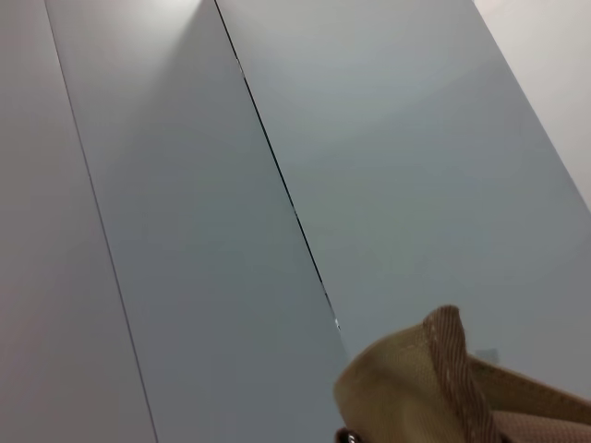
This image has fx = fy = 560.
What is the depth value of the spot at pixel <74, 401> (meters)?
about 0.466 m
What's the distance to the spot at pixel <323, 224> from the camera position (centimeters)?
about 91.3 cm
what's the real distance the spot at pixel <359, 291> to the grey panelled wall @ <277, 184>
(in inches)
about 8.7 in
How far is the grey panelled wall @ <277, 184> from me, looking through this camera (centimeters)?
about 92.7 cm
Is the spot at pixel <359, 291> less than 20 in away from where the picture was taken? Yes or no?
no
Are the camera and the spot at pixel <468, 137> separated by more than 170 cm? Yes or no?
no
